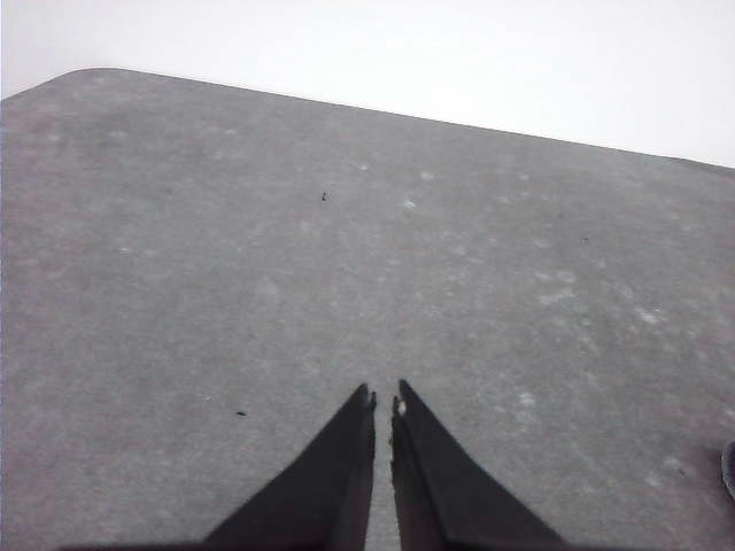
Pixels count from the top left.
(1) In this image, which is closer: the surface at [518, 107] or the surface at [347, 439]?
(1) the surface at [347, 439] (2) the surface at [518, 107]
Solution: (1)
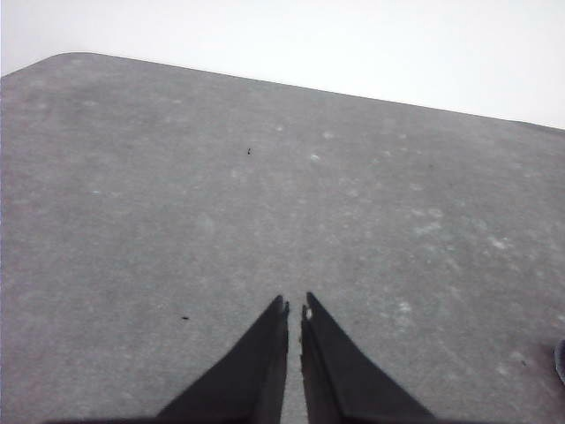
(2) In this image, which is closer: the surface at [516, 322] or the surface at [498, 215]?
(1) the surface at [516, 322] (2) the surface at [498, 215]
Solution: (1)
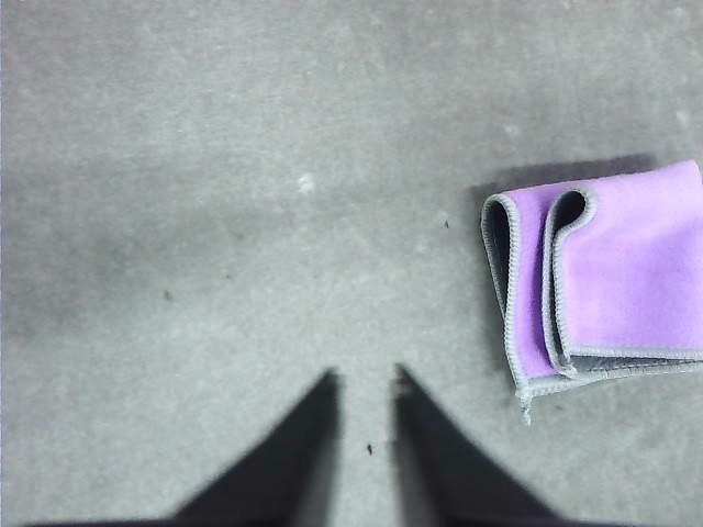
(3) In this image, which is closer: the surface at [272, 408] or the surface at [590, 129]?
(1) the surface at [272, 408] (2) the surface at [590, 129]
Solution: (1)
